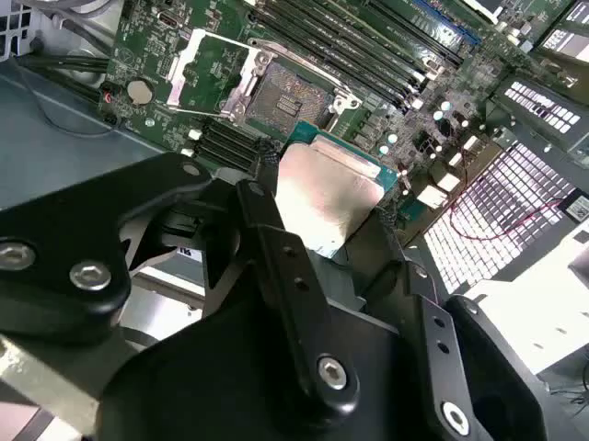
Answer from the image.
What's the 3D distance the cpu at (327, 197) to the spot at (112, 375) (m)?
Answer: 0.103
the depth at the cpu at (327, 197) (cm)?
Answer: 14.6
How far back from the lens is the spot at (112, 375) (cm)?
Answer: 5.8
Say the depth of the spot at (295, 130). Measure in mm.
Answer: 136
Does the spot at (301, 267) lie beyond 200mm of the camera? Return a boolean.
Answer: false
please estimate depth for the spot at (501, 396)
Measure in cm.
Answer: 9.0
